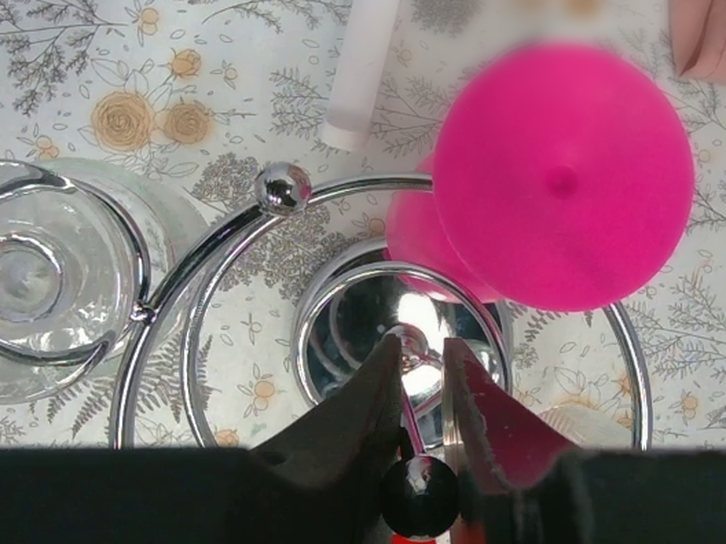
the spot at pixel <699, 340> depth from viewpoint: 40.1 centimeters.
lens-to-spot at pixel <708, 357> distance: 40.1 centimeters.
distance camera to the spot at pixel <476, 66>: 40.3 centimeters.
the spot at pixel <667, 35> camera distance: 40.2 centimeters.
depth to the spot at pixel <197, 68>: 40.5 centimeters.
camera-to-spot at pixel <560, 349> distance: 40.2 centimeters.
